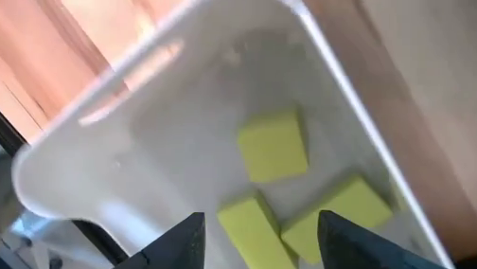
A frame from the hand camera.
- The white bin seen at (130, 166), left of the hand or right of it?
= left
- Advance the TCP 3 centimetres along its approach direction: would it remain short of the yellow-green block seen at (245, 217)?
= Yes.
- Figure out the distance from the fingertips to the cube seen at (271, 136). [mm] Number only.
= 66
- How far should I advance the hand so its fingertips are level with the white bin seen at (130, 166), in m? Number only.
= 0.104
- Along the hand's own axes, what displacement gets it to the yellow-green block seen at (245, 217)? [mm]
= left by 5, then down by 42, then forward by 81
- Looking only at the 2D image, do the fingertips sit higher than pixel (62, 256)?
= Yes.
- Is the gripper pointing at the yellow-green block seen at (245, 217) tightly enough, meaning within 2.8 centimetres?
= No.
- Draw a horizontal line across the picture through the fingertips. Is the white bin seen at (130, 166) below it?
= No.
